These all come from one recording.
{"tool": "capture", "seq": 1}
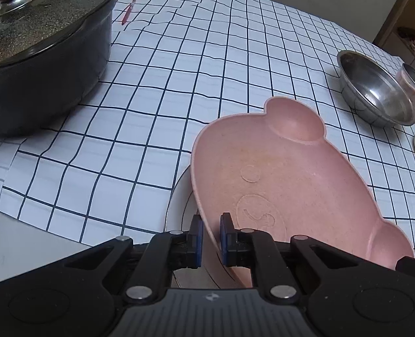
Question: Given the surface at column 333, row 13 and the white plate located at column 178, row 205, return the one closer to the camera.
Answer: The white plate located at column 178, row 205

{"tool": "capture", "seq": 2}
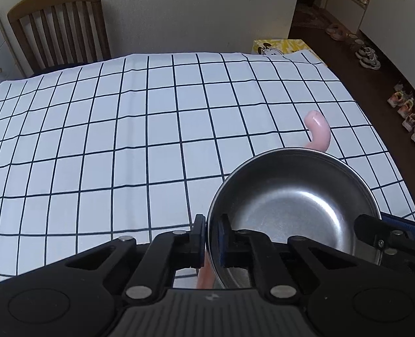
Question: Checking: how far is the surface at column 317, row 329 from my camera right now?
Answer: 4.3 centimetres

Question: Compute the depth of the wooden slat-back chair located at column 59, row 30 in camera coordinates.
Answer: 72.9 centimetres

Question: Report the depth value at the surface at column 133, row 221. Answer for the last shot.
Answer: 21.9 centimetres

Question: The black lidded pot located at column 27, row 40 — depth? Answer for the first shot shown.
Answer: 15.3 centimetres

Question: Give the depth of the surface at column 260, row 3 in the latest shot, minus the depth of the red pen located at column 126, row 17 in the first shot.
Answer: 43.4 centimetres

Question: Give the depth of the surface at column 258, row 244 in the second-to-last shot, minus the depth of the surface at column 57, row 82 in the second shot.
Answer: -23.0 centimetres

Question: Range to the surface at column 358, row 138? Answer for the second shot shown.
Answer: 28.0 centimetres

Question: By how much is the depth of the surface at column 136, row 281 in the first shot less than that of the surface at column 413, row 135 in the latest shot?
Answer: 116.1 centimetres

